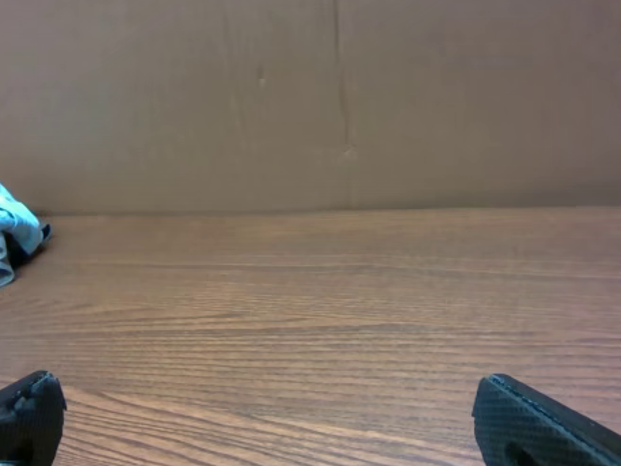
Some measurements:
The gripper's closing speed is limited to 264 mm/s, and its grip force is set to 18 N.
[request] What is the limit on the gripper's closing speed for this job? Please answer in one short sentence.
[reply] The gripper's closing speed is limited to 264 mm/s.
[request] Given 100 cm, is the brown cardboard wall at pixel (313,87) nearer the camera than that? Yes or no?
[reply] yes
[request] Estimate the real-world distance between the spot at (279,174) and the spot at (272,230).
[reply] About 8.4 cm, straight-line.
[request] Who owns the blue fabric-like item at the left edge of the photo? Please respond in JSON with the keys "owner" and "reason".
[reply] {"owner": null, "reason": "The photo does not show who owns the item, so this cannot be determined."}
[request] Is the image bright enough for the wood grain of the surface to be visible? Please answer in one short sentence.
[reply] Yes, the image is bright enough for the wood grain to be visible.
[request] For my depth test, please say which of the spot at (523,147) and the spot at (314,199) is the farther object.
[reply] The spot at (314,199) is the farther one.
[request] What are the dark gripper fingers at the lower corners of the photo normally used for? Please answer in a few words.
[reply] Grasping and holding objects.
